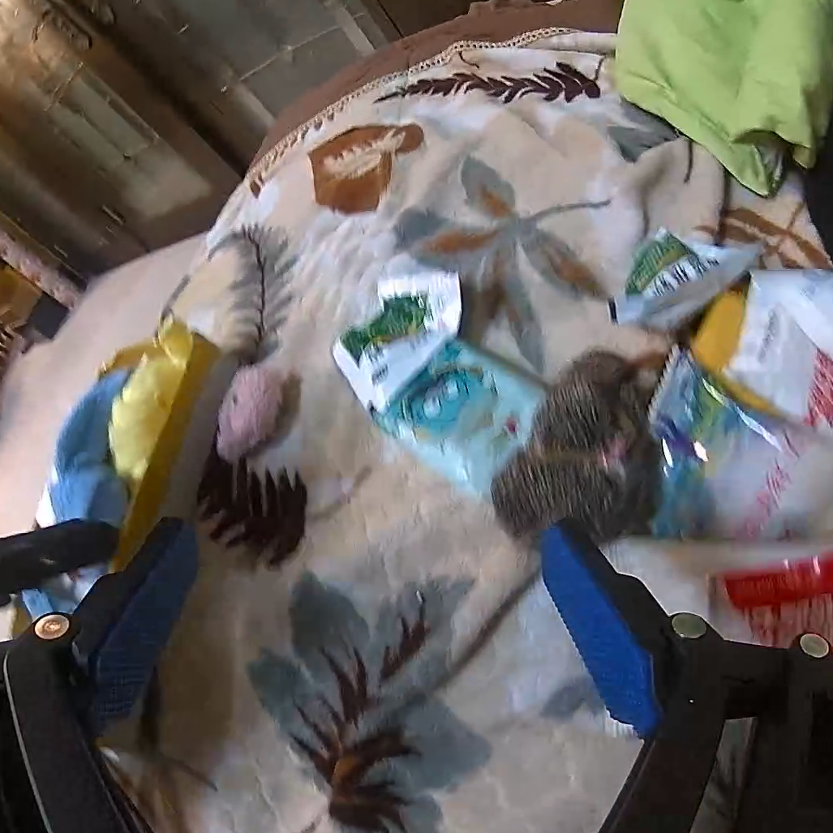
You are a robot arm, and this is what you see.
What is the distance between the fuzzy grey-brown plush toy located at (581, 454) and the small pink knitted ball located at (256, 414), measured point to point? It comes to 0.182 m.
I need the length of the small pink knitted ball located at (256, 414). 0.058 m end to end.
What's the distance to the small pink knitted ball located at (256, 414) from the camera position? Close to 0.278 m.
